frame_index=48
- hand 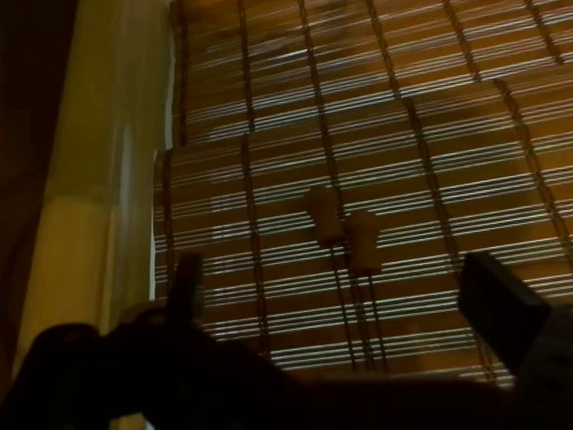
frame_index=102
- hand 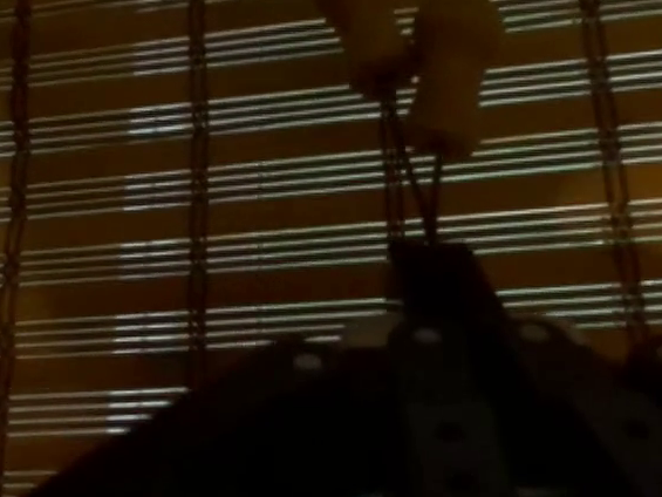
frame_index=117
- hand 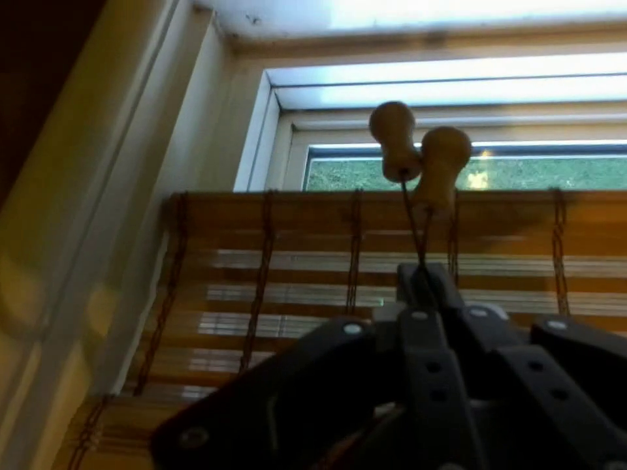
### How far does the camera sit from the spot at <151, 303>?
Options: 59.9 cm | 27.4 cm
27.4 cm

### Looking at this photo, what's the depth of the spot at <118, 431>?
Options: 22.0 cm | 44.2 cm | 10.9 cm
22.0 cm

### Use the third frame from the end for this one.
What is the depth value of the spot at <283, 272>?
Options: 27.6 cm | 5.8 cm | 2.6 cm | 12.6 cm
27.6 cm

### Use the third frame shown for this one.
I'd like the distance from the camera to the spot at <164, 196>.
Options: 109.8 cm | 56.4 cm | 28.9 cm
28.9 cm

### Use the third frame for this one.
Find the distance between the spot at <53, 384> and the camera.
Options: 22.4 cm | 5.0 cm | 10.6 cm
22.4 cm

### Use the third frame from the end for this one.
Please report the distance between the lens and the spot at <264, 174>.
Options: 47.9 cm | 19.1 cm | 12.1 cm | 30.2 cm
30.2 cm

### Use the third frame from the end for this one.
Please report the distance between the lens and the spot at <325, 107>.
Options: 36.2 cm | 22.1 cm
36.2 cm

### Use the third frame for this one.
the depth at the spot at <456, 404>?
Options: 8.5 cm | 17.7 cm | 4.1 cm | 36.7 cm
8.5 cm

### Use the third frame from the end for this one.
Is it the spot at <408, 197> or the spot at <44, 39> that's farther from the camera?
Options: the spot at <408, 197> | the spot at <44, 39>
the spot at <44, 39>

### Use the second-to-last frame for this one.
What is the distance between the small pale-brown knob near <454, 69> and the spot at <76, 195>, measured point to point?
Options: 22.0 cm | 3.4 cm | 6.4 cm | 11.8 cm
11.8 cm

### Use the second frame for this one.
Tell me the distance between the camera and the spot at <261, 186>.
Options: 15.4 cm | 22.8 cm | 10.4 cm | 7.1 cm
22.8 cm

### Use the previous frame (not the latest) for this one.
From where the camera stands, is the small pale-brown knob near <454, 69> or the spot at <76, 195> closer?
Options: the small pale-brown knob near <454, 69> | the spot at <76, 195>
the small pale-brown knob near <454, 69>

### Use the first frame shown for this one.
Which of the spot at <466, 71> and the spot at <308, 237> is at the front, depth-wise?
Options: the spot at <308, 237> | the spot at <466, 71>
the spot at <308, 237>

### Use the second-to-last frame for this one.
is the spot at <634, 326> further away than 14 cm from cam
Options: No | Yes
Yes

